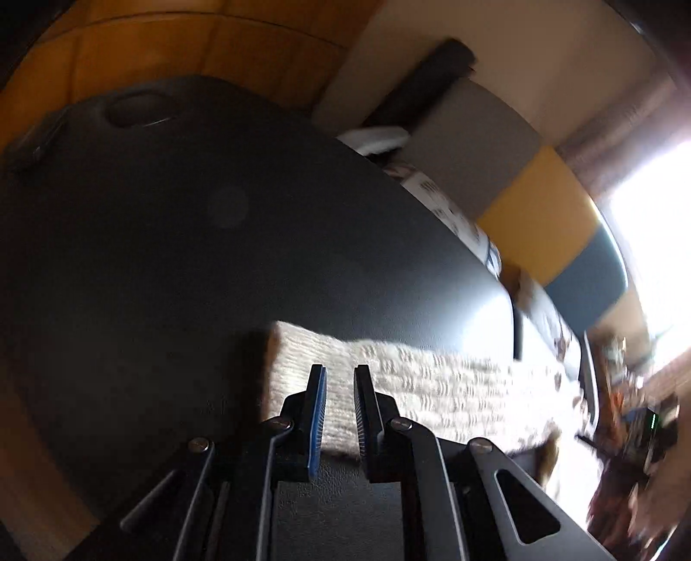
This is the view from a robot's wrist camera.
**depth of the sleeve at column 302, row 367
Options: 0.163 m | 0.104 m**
0.163 m

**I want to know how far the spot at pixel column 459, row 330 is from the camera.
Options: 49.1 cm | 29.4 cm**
29.4 cm

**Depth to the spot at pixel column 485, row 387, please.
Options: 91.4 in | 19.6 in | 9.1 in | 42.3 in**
9.1 in

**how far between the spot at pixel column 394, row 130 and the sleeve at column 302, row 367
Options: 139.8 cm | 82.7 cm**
82.7 cm

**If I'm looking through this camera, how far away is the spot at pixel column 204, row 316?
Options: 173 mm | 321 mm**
173 mm

